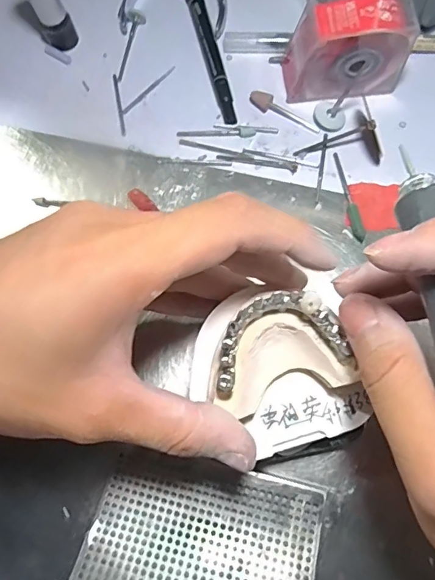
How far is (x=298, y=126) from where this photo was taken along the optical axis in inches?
11.12

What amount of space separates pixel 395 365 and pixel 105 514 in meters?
0.147

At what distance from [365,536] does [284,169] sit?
0.189 metres

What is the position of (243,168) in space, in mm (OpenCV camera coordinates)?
(15, -70, 277)

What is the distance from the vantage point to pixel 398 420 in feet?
0.497

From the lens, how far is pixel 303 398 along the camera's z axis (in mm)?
211

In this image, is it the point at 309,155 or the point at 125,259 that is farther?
the point at 309,155

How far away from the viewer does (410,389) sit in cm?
15.1

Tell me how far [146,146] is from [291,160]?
0.085 metres

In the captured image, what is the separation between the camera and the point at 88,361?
0.158 meters

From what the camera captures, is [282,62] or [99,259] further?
[282,62]

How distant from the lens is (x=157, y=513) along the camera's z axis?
224 millimetres

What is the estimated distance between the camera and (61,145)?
0.952ft

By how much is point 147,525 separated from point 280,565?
0.060 m

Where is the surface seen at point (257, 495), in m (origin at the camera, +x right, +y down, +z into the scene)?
(0.018, 0.093, 0.227)

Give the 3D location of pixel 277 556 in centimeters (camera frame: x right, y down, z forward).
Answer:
(2.6, 11.4, 21.6)

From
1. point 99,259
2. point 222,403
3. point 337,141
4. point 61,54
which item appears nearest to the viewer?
point 99,259

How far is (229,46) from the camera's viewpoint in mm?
298

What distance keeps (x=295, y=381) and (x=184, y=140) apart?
15.6 cm

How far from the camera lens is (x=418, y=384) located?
5.95 inches

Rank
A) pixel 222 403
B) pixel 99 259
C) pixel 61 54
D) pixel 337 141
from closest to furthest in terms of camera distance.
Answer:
pixel 99 259, pixel 222 403, pixel 337 141, pixel 61 54

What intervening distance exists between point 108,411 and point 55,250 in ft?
0.182
